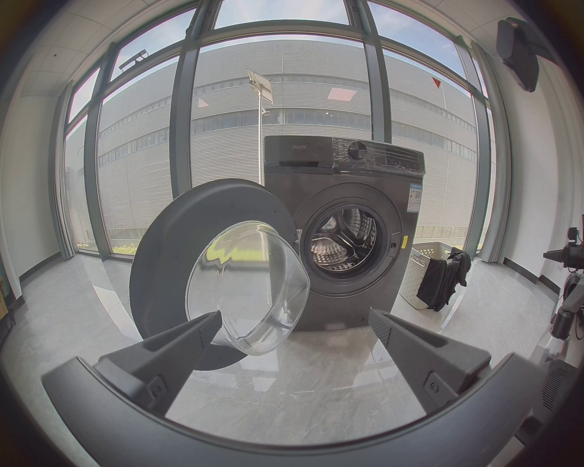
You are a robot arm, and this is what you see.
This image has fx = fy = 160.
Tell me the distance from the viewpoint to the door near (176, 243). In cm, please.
Roughly 19.7 centimetres from the viewpoint.
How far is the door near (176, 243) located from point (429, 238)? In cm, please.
About 186.5 centimetres.
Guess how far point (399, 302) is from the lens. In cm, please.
84.3 centimetres, roughly.
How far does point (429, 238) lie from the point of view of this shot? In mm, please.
The camera is 1257 millimetres from point (429, 238).
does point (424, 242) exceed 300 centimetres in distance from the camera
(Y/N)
N
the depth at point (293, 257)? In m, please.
Maybe 0.374 metres.
